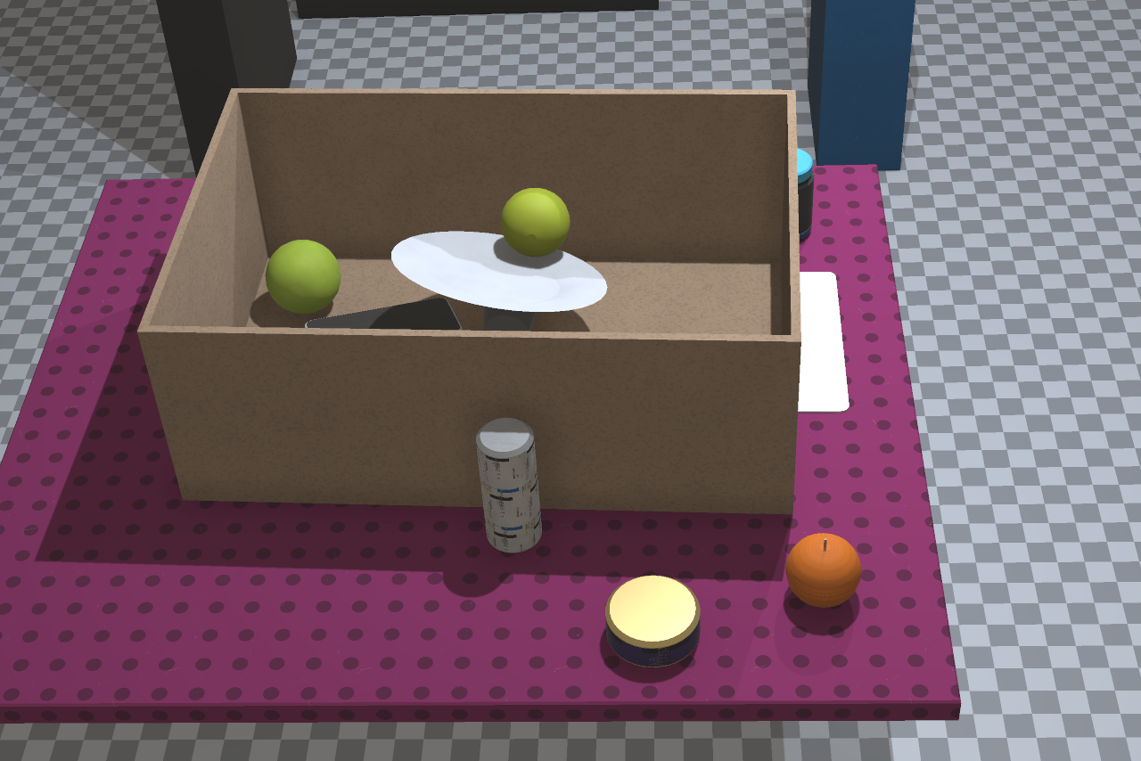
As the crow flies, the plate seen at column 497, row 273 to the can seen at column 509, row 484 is 0.31 m.
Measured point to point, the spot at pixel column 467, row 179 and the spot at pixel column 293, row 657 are 0.60 m apart.
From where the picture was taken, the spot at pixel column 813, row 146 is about 3.31 m away.
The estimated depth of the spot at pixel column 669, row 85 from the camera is 3.49 m.
